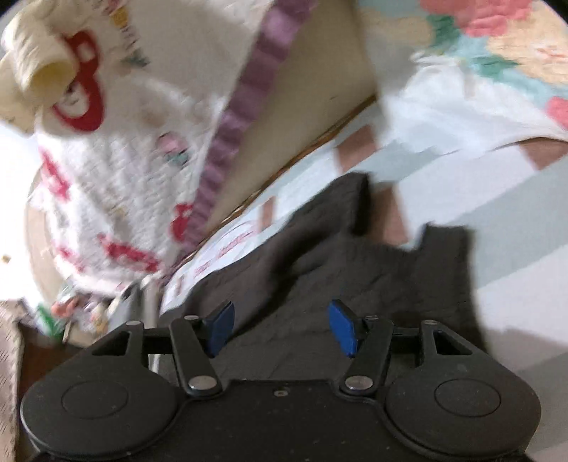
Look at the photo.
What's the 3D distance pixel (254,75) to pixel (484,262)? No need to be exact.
approx. 0.33 metres
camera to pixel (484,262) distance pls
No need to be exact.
approx. 0.15 metres
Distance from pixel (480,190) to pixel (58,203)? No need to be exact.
approx. 0.99 metres
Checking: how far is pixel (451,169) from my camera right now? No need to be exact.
approx. 0.20 metres
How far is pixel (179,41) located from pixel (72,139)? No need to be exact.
approx. 0.35 metres
